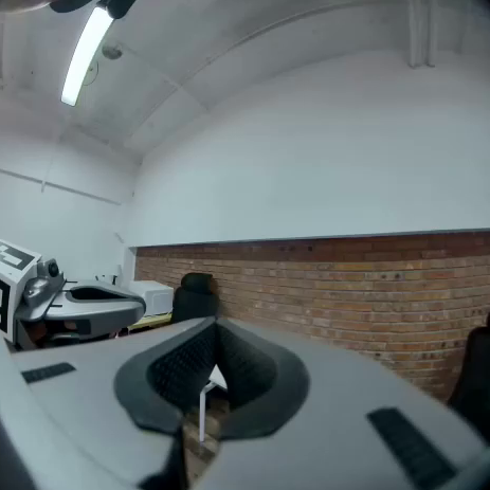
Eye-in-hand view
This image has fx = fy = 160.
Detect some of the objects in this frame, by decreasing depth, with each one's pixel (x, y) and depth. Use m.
white box: [158, 297], 1.291 m
black office chair: [195, 298], 1.259 m

